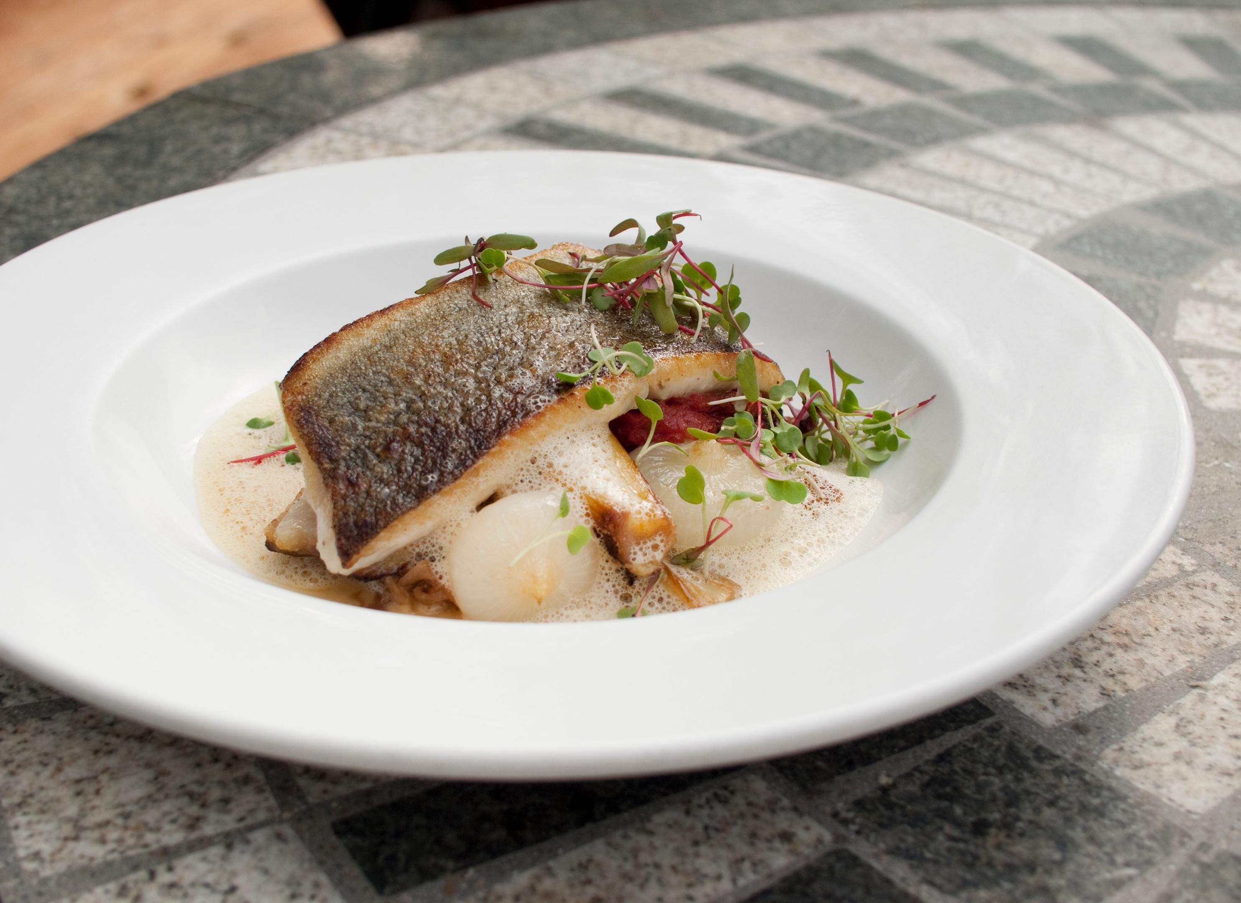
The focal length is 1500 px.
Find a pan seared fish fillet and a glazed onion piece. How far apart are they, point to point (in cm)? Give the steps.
Pan seared fish fillet: pixel (469, 415), depth ~ 33.9 cm
Glazed onion piece: pixel (530, 572), depth ~ 32.4 cm
Difference in the image plane ~ 3.7 cm
Depth difference = 33.9 - 32.4 = 1.5 cm
Straight-line distance = sqrt(difference in the image plane**2 + depth difference**2) = sqrt(3.7**2 + 1.5**2) = 4.0 cm
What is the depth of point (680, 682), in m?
0.266
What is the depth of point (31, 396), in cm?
34.5
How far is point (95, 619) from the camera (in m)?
0.277
